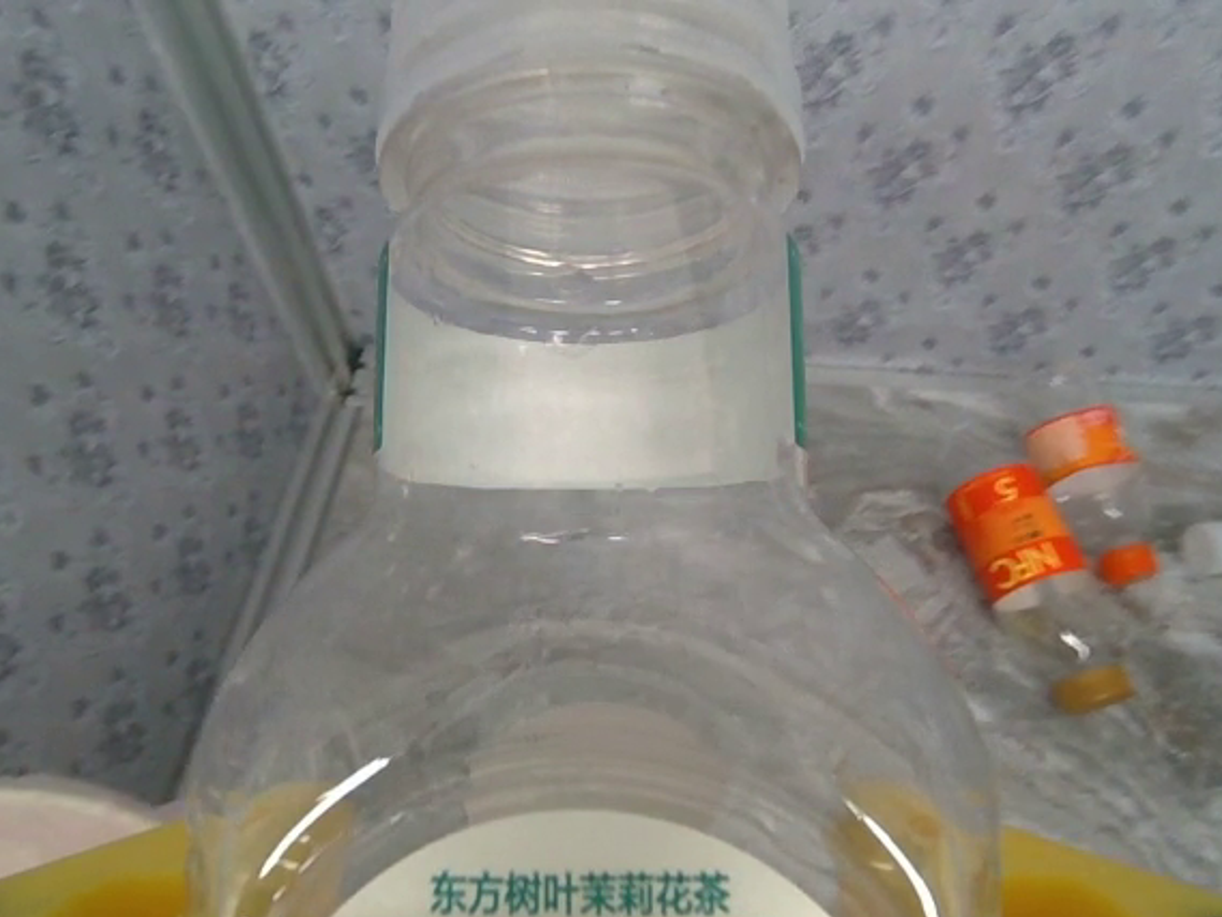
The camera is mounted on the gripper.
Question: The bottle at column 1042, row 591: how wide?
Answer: Roughly 6.1 cm.

